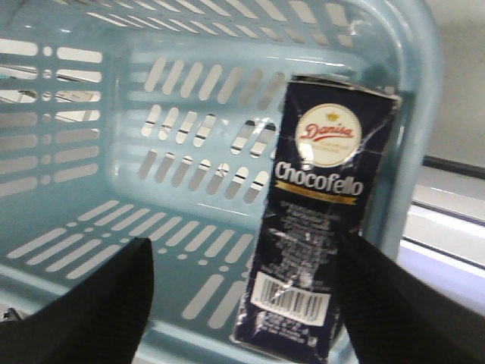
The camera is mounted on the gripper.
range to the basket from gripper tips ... 0.255 m
